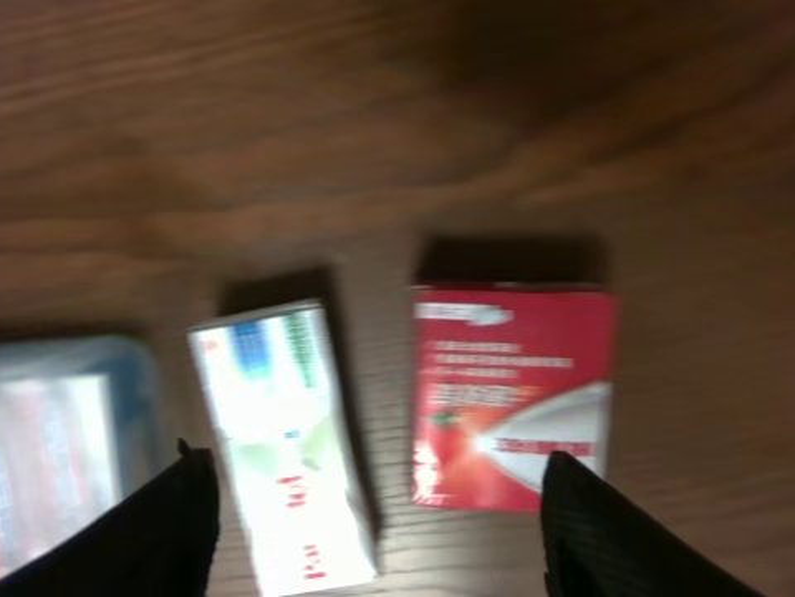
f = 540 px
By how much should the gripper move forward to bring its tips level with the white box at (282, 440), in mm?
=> 100 millimetres
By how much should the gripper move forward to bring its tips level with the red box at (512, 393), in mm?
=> 94 millimetres
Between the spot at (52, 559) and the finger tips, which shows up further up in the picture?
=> the finger tips
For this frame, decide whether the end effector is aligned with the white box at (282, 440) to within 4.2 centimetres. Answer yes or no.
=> no
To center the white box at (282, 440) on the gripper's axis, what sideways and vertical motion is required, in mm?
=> 39 millimetres left, 71 millimetres down
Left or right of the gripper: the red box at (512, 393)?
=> right
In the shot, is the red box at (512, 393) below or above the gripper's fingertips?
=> above
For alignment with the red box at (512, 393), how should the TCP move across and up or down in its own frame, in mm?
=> 49 millimetres right, 44 millimetres down
